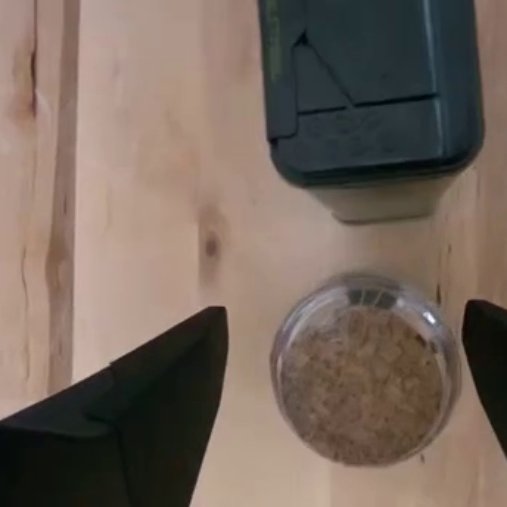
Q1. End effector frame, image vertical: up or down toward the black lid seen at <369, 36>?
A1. up

